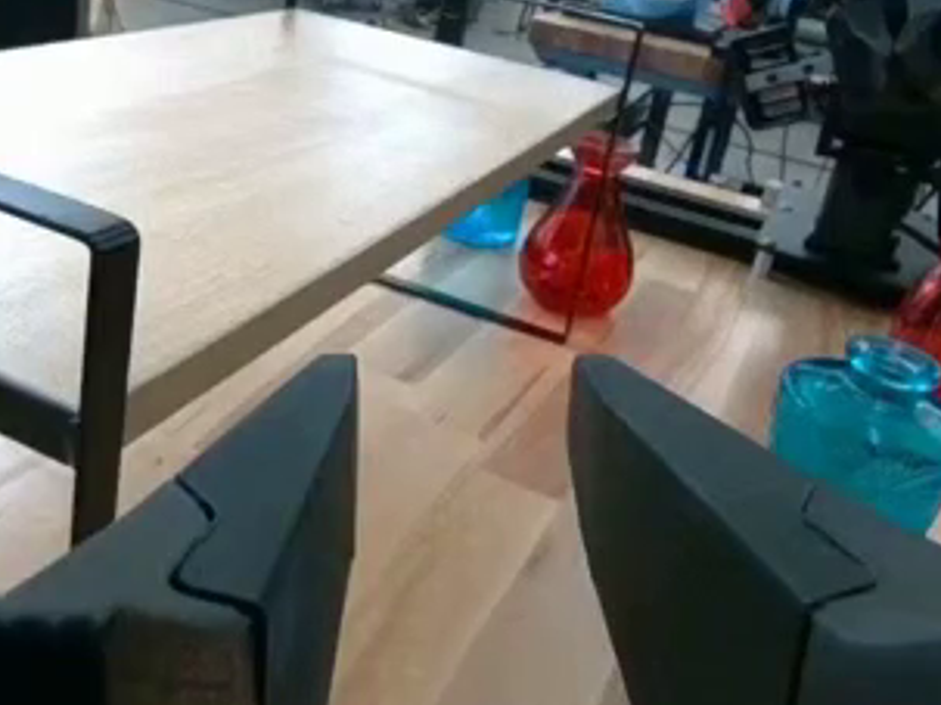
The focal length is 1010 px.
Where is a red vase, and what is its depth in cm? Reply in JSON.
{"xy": [576, 265], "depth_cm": 59.9}
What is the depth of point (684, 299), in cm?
65.2
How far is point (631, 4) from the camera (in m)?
1.948
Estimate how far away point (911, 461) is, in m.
0.350
